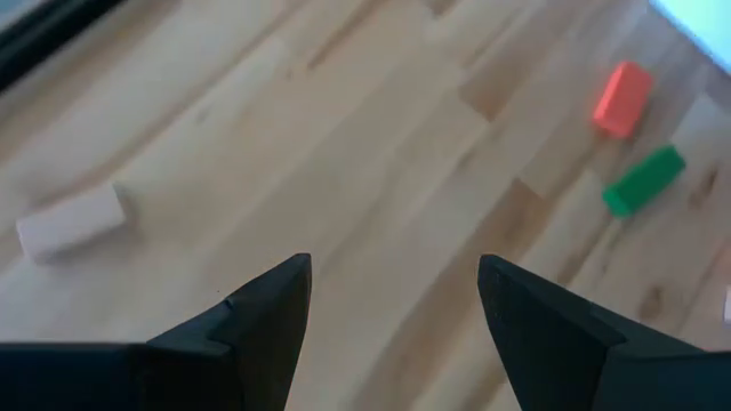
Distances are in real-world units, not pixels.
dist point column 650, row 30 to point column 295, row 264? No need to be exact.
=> roughly 17 inches
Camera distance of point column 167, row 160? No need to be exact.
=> That's 11 inches.
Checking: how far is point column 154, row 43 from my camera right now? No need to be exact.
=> Maybe 11 inches.
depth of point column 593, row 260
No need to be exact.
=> Estimated at 12 inches.
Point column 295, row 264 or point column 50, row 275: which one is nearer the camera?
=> Going with point column 295, row 264.
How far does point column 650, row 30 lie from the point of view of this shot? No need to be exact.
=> That's 14 inches.
